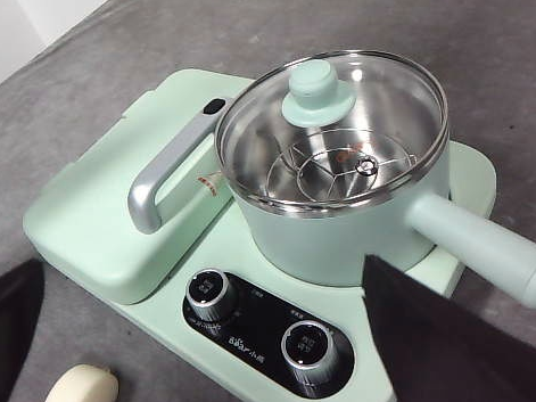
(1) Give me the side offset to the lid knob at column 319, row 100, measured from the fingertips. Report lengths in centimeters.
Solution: 7.4 centimeters right, roughly.
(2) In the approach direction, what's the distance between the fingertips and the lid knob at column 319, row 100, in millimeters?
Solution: Something like 213 millimeters.
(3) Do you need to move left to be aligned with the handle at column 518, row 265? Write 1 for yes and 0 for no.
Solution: 0
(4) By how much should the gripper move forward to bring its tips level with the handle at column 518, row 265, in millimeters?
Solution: Approx. 119 millimeters.
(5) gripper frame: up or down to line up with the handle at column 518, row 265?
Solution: It's down in the gripper's frame.
